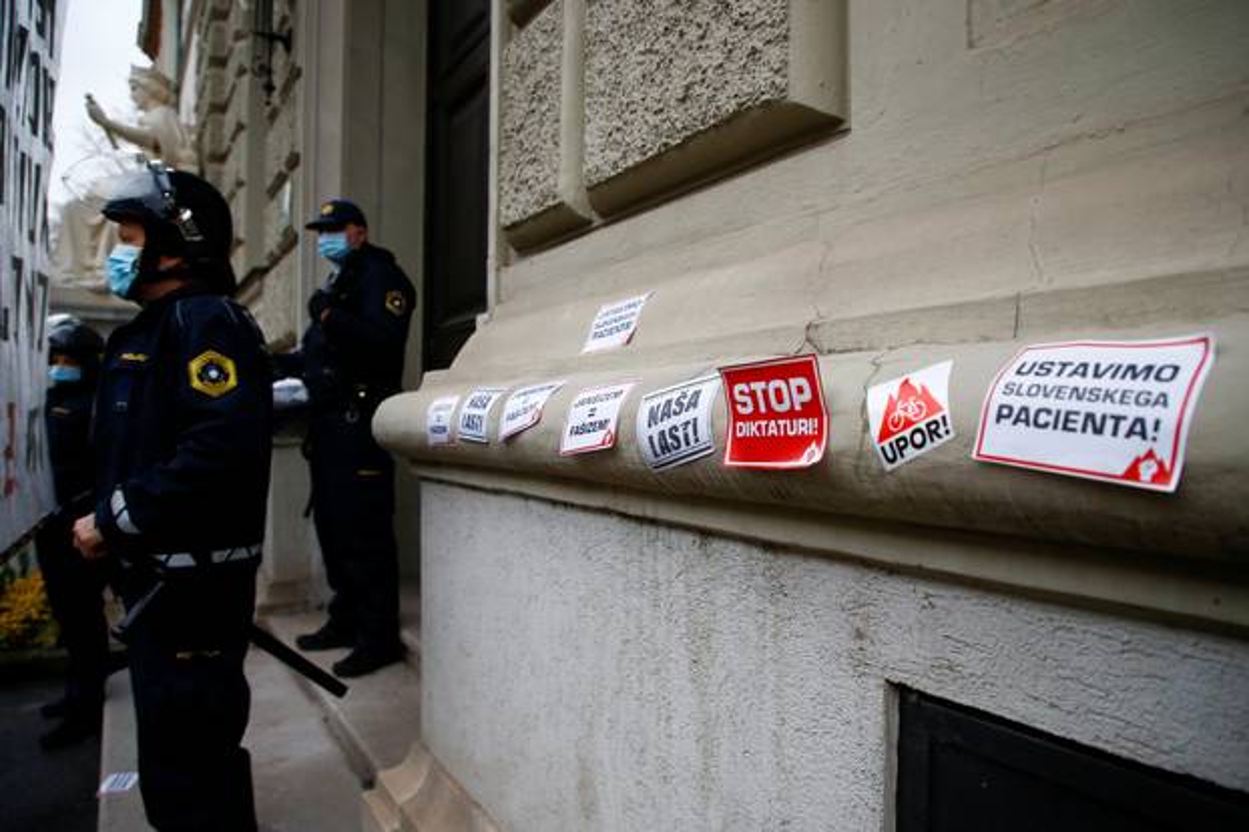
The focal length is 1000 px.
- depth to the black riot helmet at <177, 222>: 2.3 metres.
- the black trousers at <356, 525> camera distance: 3.3 metres.
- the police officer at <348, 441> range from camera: 3.4 metres.
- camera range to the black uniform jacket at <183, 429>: 2.2 metres.
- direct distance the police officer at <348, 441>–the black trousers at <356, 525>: 0.3 metres.
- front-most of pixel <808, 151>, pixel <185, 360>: Pixel <808, 151>.
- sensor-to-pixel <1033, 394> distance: 1.2 metres.
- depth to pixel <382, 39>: 4.3 metres.
